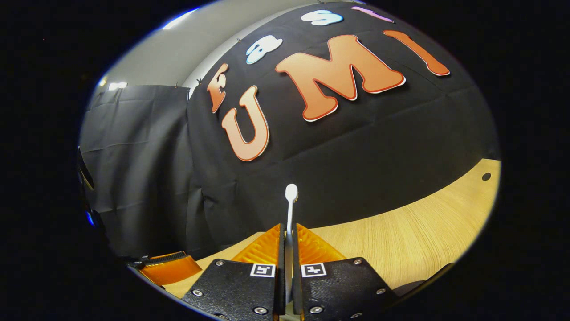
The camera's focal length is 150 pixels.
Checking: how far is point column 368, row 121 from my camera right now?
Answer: 32.0 cm.
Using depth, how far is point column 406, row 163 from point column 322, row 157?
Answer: Just about 25.3 cm.
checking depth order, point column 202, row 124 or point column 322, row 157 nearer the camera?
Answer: Closer: point column 322, row 157
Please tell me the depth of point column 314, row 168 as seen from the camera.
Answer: That's 43.7 cm.
